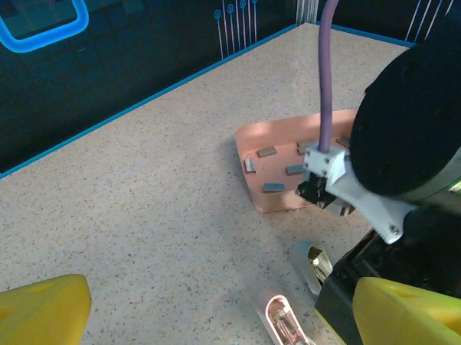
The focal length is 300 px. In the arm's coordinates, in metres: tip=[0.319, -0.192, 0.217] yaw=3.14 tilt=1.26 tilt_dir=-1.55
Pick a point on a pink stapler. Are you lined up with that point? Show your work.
Pink stapler: at (281, 321)
Where the gripper would land if lowered straight down: below the image
Offset right in the image ≈ 0.034 m
Offset up in the image ≈ 0.047 m
Image right, in the arm's axes = (cos(yaw), sin(yaw)) = (cos(3.14), sin(3.14)) = (-1.000, 0.002)
Image up, in the arm's axes = (-sin(yaw), cos(yaw)) = (-0.002, -1.000)
Move = offset right × image right + offset up × image up = 0.034 × (-1.000, 0.002) + 0.047 × (-0.002, -1.000) = (-0.034, -0.047) m
Target = tip + move = (0.319, -0.192) + (-0.034, -0.047) = (0.285, -0.239) m
Distance to move = √((-0.034)² + (-0.047)²) = 0.058 m
Lined up (within 0.02 m)? 0.058 ≥ 0.02, so no
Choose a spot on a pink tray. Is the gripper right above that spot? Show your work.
Pink tray: at (258, 200)
Where the gripper would land if lowered straight down: below the image
Offset right in the image ≈ 0.028 m
Offset up in the image ≈ 0.187 m
Image right, in the arm's axes = (cos(yaw), sin(yaw)) = (cos(3.14), sin(3.14)) = (-1.000, 0.002)
Image up, in the arm's axes = (-sin(yaw), cos(yaw)) = (-0.002, -1.000)
Move = offset right × image right + offset up × image up = 0.028 × (-1.000, 0.002) + 0.187 × (-0.002, -1.000) = (-0.028, -0.187) m
Target = tip + move = (0.319, -0.192) + (-0.028, -0.187) = (0.291, -0.379) m
Distance to move = √((-0.028)² + (-0.187)²) = 0.189 m
Lined up (within 0.02 m)? 0.189 ≥ 0.02, so no
